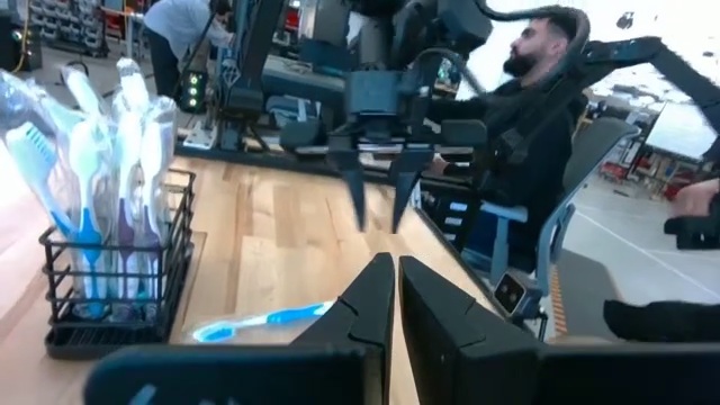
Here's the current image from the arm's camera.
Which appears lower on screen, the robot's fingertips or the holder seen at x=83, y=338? the holder seen at x=83, y=338
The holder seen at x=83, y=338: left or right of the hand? left
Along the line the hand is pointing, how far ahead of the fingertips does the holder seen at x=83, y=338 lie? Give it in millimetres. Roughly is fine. around 121 millimeters
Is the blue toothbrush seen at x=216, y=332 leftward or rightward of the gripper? left
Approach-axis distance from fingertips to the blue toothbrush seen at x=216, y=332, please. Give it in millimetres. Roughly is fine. around 164 millimeters
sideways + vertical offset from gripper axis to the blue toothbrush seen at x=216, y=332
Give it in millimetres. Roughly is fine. left: 140 millimeters / down: 158 millimeters
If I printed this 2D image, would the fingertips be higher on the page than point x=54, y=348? yes
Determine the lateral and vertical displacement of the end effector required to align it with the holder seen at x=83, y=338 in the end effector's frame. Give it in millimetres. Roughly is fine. left: 219 millimeters / down: 129 millimeters
